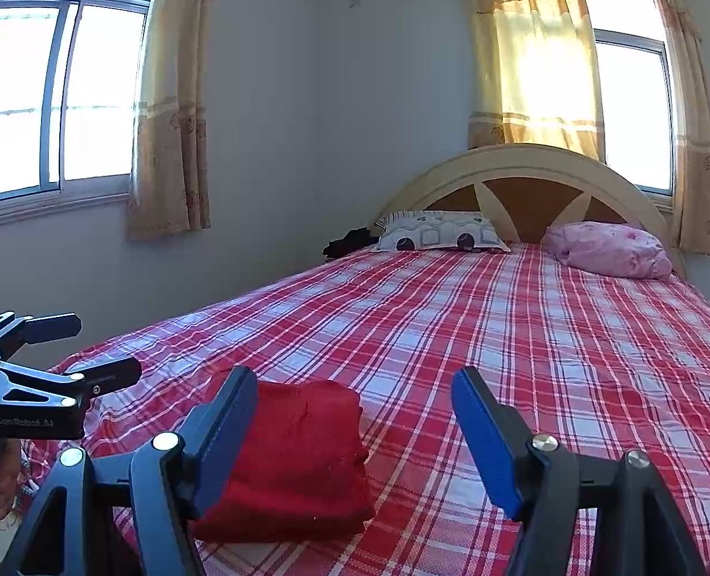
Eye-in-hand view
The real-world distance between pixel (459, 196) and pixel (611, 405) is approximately 5.3 ft.
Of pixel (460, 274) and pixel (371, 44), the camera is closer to pixel (460, 274).
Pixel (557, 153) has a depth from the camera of 5.0 ft.
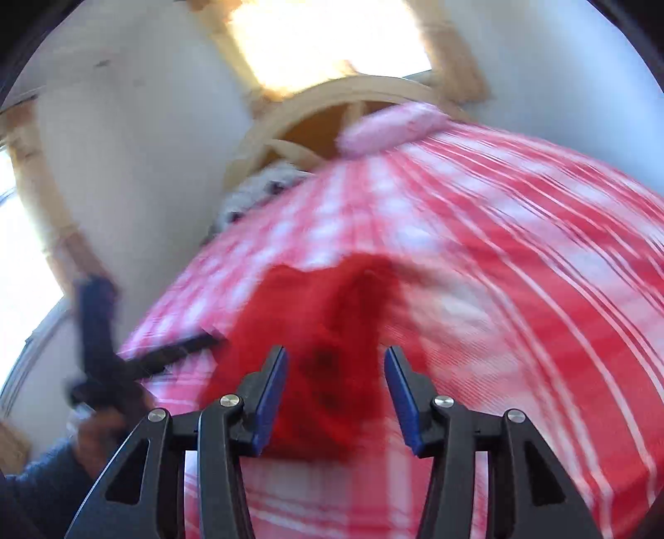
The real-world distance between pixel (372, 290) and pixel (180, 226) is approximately 7.5 ft.
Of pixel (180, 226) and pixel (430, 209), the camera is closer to pixel (430, 209).
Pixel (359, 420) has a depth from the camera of 0.6 ft.
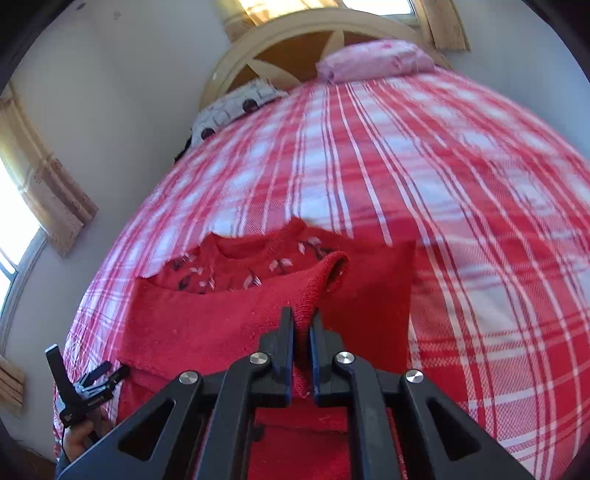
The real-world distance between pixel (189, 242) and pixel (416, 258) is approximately 1.2 ft.
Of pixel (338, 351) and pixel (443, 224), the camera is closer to pixel (338, 351).
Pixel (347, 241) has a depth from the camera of 0.8 ft.
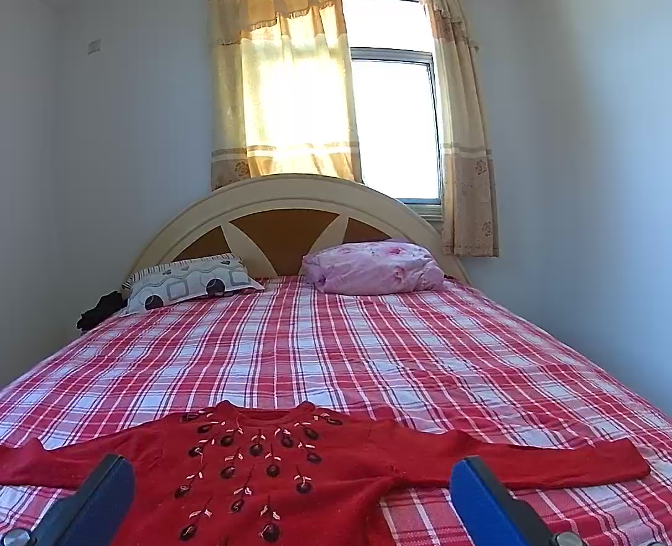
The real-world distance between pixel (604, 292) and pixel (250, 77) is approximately 7.0 ft.
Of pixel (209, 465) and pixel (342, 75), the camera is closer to pixel (209, 465).
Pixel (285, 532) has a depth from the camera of 1.1 ft.
